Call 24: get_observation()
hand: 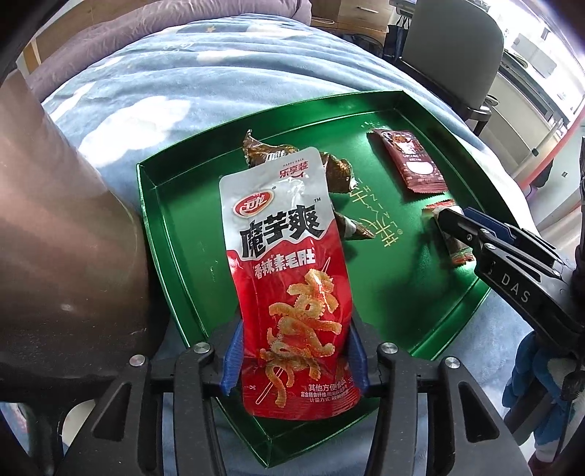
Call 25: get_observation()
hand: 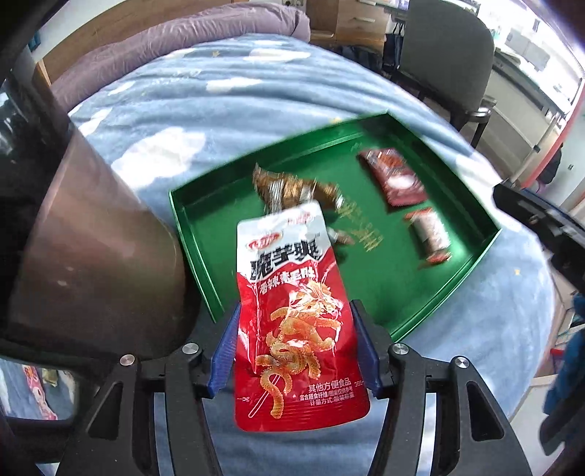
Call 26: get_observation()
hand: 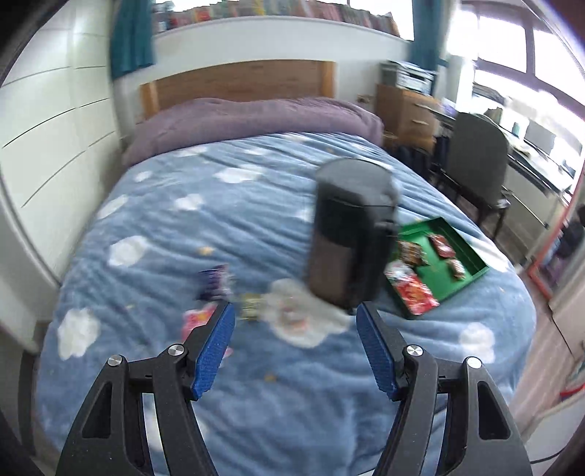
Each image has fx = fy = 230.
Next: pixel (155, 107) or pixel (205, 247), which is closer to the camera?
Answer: pixel (205, 247)
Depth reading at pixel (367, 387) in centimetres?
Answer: 28.5 cm
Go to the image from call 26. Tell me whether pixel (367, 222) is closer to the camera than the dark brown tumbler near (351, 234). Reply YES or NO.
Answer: YES
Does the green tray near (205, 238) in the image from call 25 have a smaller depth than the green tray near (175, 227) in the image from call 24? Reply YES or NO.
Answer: NO
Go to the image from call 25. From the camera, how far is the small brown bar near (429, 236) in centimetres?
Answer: 18.9 cm
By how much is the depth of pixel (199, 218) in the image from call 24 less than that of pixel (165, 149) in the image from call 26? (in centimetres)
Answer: 87.2 cm
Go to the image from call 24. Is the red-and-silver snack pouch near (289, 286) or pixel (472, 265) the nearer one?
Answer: the red-and-silver snack pouch near (289, 286)
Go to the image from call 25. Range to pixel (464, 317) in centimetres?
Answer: 16.3 cm
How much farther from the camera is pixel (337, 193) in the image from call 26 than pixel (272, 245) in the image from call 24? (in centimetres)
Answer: 16.1 cm
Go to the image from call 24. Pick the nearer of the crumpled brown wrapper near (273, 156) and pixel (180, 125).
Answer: the crumpled brown wrapper near (273, 156)
